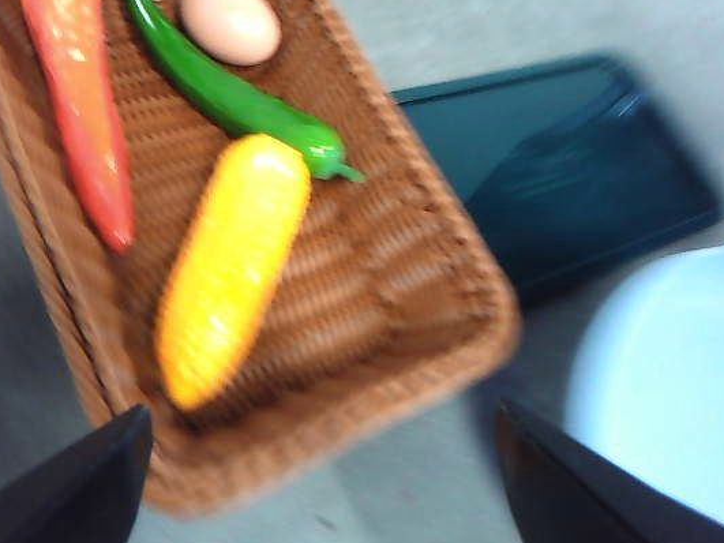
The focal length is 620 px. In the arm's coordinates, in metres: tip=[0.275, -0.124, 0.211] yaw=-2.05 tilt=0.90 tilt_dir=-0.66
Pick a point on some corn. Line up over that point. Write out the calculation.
Corn: at (220, 289)
Spot straight below the gripper: (238, 537)
Gap right in the image ≈ -0.021 m
Gap up in the image ≈ 0.094 m
Image right, in the arm's axes = (cos(yaw), sin(yaw)) = (cos(-2.05), sin(-2.05)) = (-0.461, -0.887)
Image up, in the arm's axes = (-sin(yaw), cos(yaw)) = (0.887, -0.461)
Move = gap right × image right + gap up × image up = -0.021 × (-0.461, -0.887) + 0.094 × (0.887, -0.461) = (0.093, -0.025) m
Target = tip + move = (0.275, -0.124) + (0.093, -0.025) = (0.368, -0.149) m
Length of the move = √(0.093² + (-0.025)²) = 0.096 m
Lined up to begin with (within 0.02 m)? 0.096 ≥ 0.02, so no
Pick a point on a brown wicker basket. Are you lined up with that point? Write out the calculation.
Brown wicker basket: at (391, 313)
Spot straight below the gripper: (238, 537)
Gap right in the image ≈ 0.074 m
Gap up in the image ≈ 0.112 m
Image right, in the arm's axes = (cos(yaw), sin(yaw)) = (cos(-2.05), sin(-2.05)) = (-0.461, -0.887)
Image up, in the arm's axes = (-sin(yaw), cos(yaw)) = (0.887, -0.461)
Move = gap right × image right + gap up × image up = 0.074 × (-0.461, -0.887) + 0.112 × (0.887, -0.461) = (0.065, -0.117) m
Target = tip + move = (0.275, -0.124) + (0.065, -0.117) = (0.340, -0.241) m
Length of the move = √(0.065² + (-0.117)²) = 0.134 m
Lined up (within 0.02 m)? 0.134 ≥ 0.02, so no
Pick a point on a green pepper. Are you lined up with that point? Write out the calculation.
Green pepper: at (231, 101)
Spot straight below the gripper: (238, 537)
Gap right in the image ≈ -0.024 m
Gap up in the image ≈ 0.215 m
Image right, in the arm's axes = (cos(yaw), sin(yaw)) = (cos(-2.05), sin(-2.05)) = (-0.461, -0.887)
Image up, in the arm's axes = (-sin(yaw), cos(yaw)) = (0.887, -0.461)
Move = gap right × image right + gap up × image up = -0.024 × (-0.461, -0.887) + 0.215 × (0.887, -0.461) = (0.202, -0.078) m
Target = tip + move = (0.275, -0.124) + (0.202, -0.078) = (0.477, -0.202) m
Length of the move = √(0.202² + (-0.078)²) = 0.217 m
Lined up (within 0.02 m)? 0.217 ≥ 0.02, so no
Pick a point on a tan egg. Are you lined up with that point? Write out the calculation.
Tan egg: at (228, 17)
Spot straight below the gripper: (238, 537)
Gap right in the image ≈ -0.030 m
Gap up in the image ≈ 0.265 m
Image right, in the arm's axes = (cos(yaw), sin(yaw)) = (cos(-2.05), sin(-2.05)) = (-0.461, -0.887)
Image up, in the arm's axes = (-sin(yaw), cos(yaw)) = (0.887, -0.461)
Move = gap right × image right + gap up × image up = -0.030 × (-0.461, -0.887) + 0.265 × (0.887, -0.461) = (0.249, -0.096) m
Target = tip + move = (0.275, -0.124) + (0.249, -0.096) = (0.524, -0.220) m
Length of the move = √(0.249² + (-0.096)²) = 0.267 m
Lined up (within 0.02 m)? 0.267 ≥ 0.02, so no
